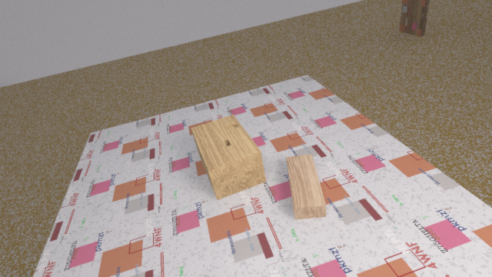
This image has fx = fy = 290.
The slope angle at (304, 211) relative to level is 89 deg.
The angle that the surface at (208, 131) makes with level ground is 0 deg.
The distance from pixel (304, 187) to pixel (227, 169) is 0.141 metres.
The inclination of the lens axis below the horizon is 32 deg.
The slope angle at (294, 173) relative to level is 0 deg.
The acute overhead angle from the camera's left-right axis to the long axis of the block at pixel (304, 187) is 88 deg.
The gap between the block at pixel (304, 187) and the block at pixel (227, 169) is 0.046 metres.
